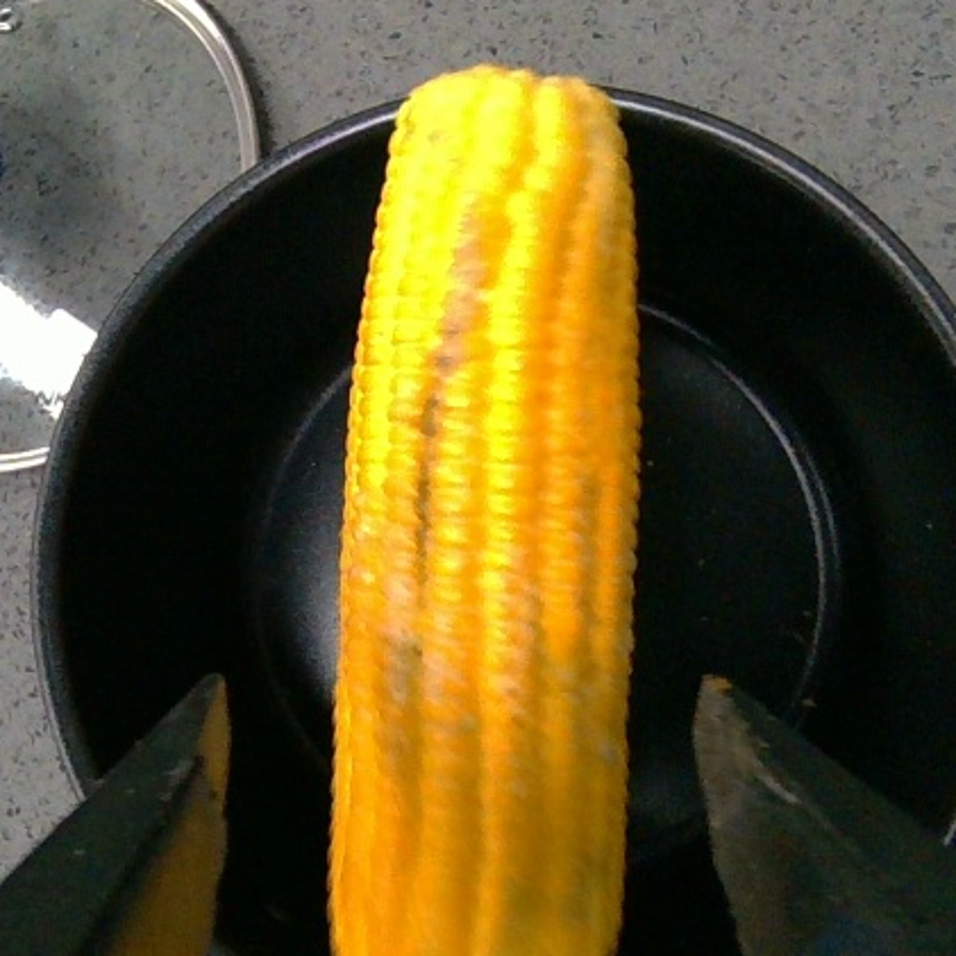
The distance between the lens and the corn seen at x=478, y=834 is 12.0 cm.
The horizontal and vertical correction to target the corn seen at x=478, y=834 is 0.6 cm to the right and 2.9 cm down.
